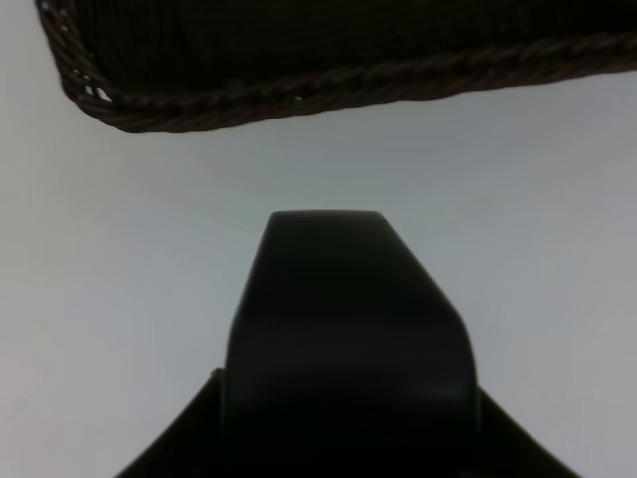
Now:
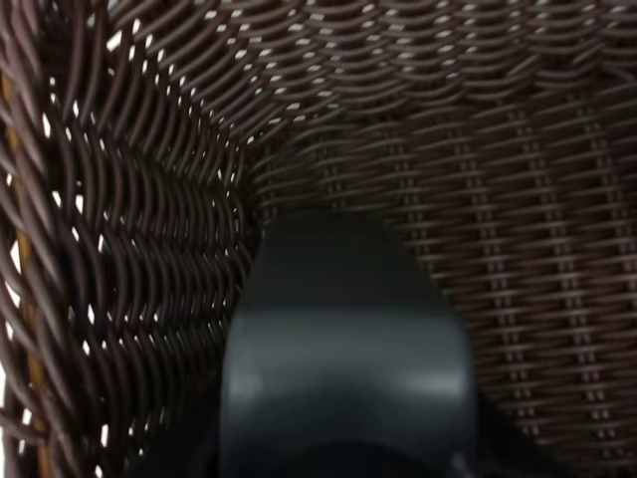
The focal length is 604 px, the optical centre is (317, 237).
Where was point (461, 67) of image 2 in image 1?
out of view
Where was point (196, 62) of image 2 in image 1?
out of view
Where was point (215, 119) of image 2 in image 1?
out of view
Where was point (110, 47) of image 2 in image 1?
out of view
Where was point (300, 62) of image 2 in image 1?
out of view
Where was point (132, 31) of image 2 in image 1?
out of view
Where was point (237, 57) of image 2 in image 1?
out of view
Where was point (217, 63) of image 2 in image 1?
out of view
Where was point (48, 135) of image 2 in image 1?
out of view
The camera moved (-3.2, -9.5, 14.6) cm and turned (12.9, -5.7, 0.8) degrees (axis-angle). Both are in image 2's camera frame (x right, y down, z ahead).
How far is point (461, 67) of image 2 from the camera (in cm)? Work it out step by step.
Match in image 1: out of view, so can't triangulate
Depth by eye ~ 18.9 cm
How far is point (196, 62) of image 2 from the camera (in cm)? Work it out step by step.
Match in image 1: out of view, so can't triangulate
Depth by eye ~ 17.1 cm
